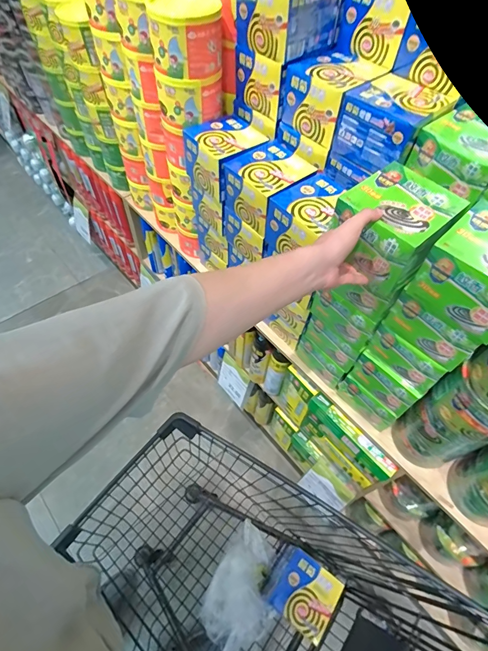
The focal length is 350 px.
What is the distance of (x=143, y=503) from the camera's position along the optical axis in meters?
0.954

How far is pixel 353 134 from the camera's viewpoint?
62.8 cm

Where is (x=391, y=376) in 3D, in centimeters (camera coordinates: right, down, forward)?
(29.1, 10.1, 70.2)

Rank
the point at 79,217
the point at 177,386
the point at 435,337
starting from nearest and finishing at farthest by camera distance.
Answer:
the point at 435,337 < the point at 177,386 < the point at 79,217

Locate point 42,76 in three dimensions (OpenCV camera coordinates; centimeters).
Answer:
(-74.7, -92.4, 131.5)

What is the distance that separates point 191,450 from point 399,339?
0.660 meters

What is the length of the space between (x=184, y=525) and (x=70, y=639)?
651mm

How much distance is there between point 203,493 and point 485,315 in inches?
33.30

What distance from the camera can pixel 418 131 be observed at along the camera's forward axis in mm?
568

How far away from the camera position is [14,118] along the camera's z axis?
2.019 meters

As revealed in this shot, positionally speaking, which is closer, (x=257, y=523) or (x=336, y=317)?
(x=336, y=317)

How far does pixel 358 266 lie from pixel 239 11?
0.535 m

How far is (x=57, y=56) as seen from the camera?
3.643 ft

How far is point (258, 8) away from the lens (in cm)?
62.6

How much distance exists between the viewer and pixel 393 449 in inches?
32.88

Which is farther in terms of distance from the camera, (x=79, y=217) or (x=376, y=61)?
(x=79, y=217)

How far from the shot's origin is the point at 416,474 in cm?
80.7

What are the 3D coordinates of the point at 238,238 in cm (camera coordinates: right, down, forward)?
(-1.2, -20.2, 82.8)

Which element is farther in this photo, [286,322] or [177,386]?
[177,386]

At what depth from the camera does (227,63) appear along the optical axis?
78.6 centimetres

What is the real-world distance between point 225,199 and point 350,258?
361mm

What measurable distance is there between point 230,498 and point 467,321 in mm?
800

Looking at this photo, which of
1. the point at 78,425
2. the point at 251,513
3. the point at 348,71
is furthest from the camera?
the point at 251,513
